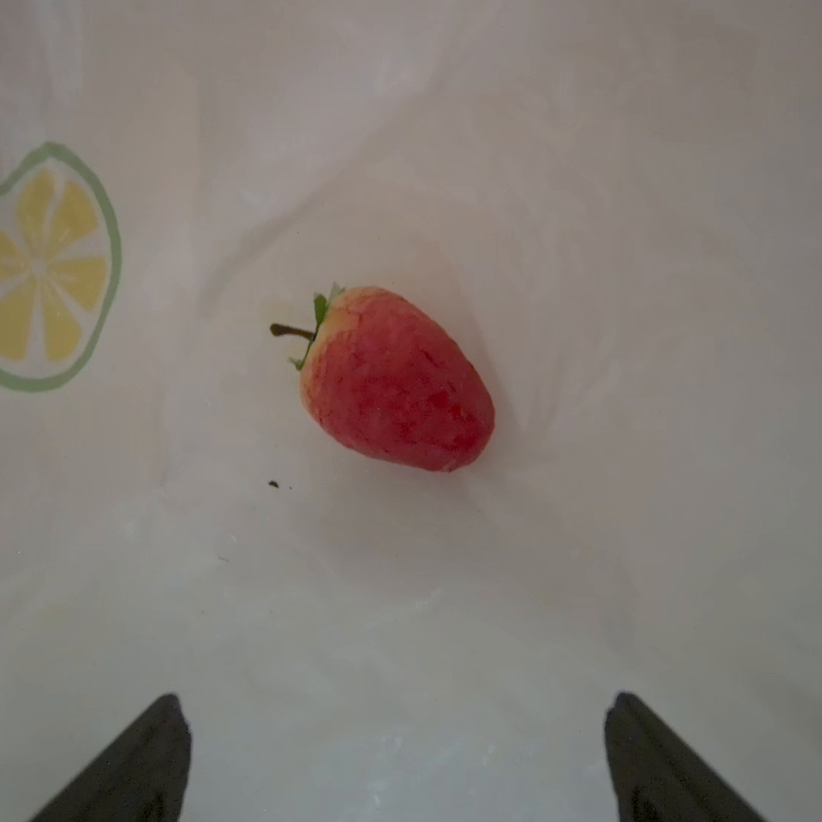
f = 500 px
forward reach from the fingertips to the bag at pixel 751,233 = 13 cm
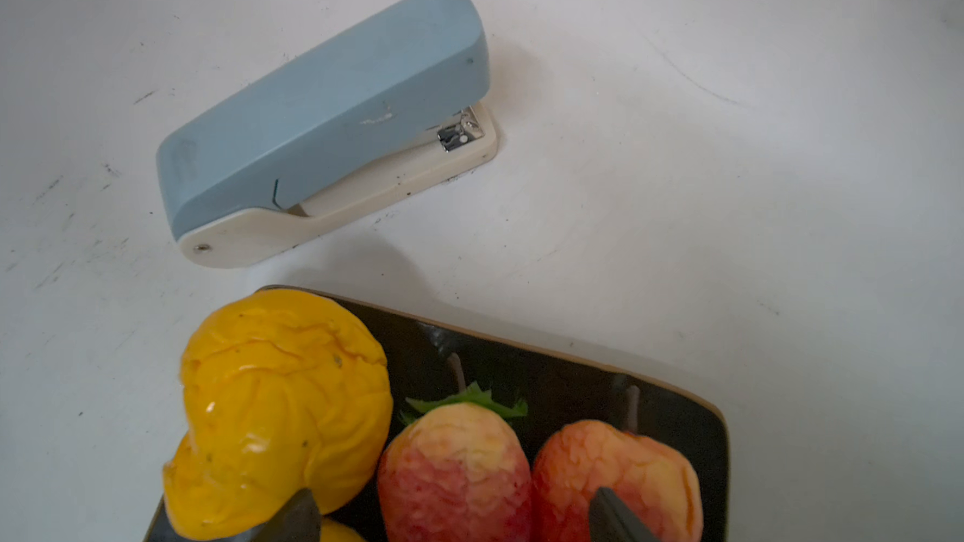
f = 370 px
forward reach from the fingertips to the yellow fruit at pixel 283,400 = 2 cm
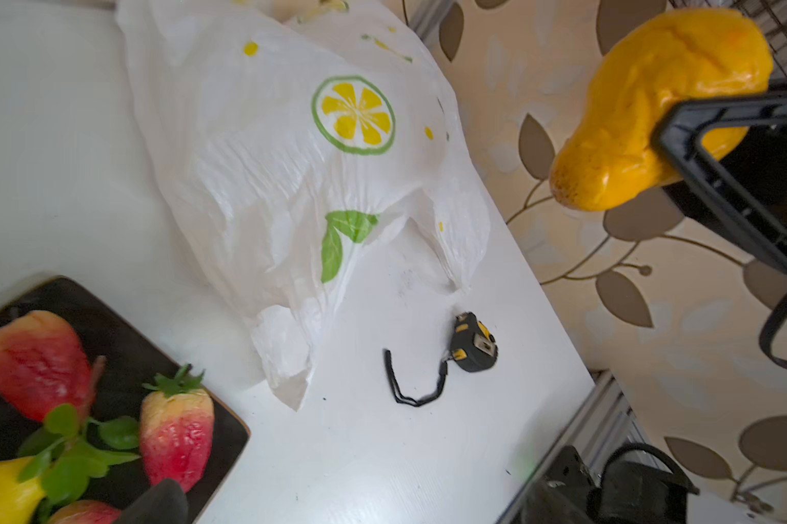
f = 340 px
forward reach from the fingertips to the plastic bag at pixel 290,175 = 20 cm
